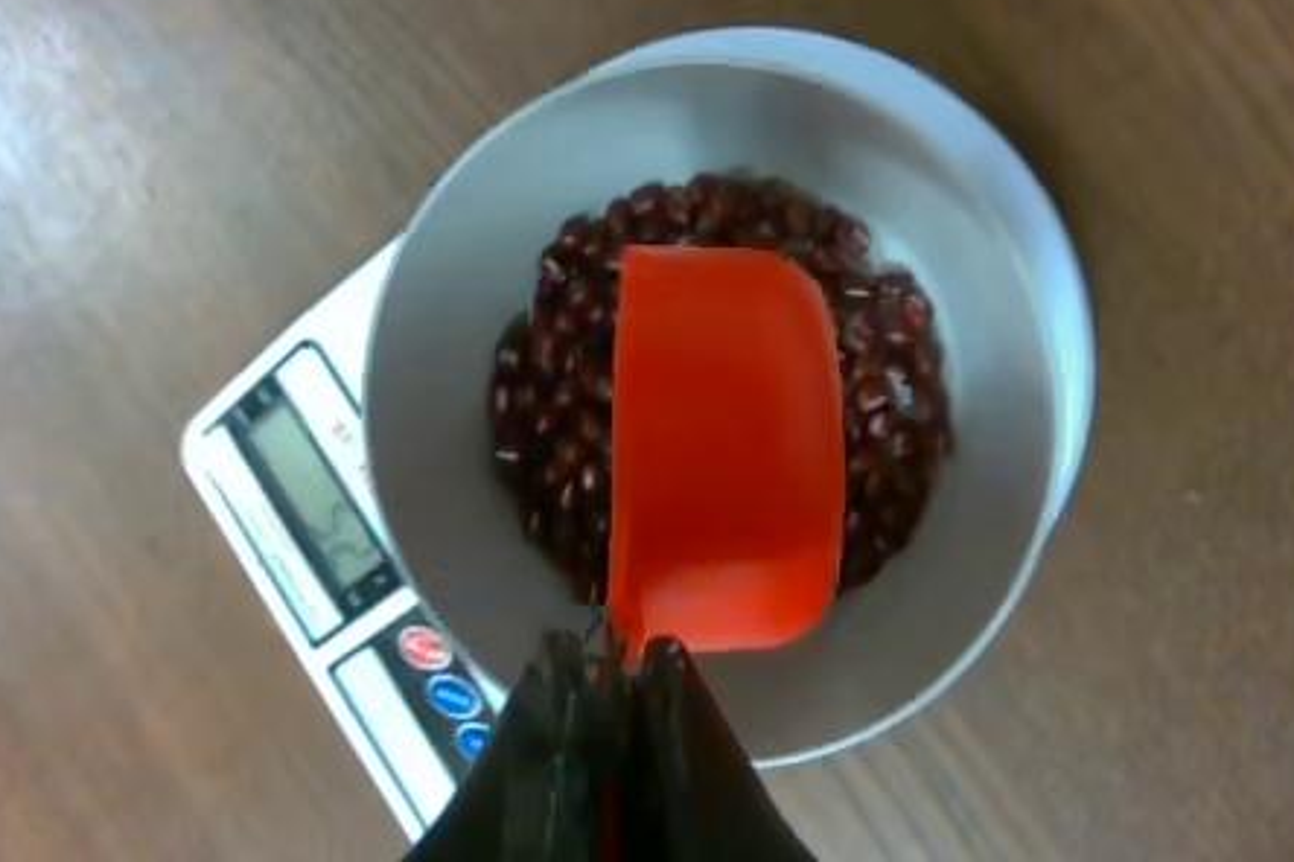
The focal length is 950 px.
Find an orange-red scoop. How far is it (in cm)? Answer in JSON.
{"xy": [730, 385], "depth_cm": 11.0}
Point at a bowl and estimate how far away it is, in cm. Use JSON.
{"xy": [665, 117], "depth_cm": 17.6}
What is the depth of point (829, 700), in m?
0.159
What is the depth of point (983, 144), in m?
0.189
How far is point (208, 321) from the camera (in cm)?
28.4
